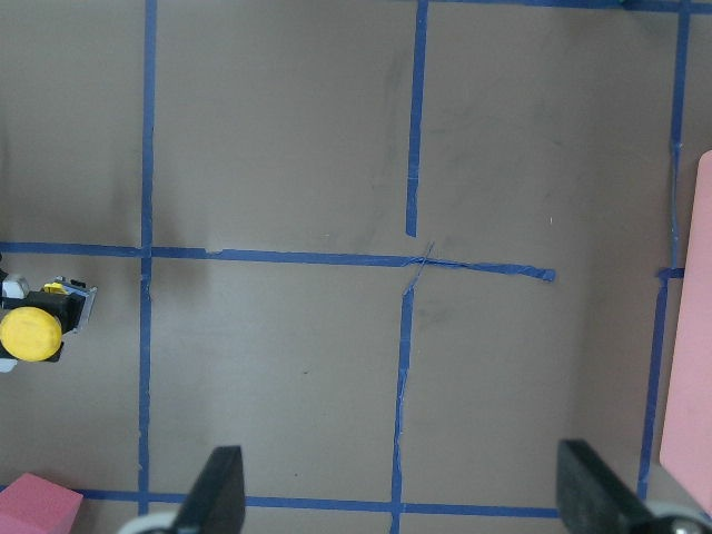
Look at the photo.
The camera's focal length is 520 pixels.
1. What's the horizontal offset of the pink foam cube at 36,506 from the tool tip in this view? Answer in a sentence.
The lateral shift required before the jaws line up with the pink foam cube at 36,506 is 30.1 cm to the left.
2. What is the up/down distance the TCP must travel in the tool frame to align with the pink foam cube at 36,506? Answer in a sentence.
In the end effector frame, the vertical misalignment between the approach axis and the pink foam cube at 36,506 is 18.4 cm down.
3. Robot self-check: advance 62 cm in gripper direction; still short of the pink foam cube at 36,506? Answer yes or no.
no
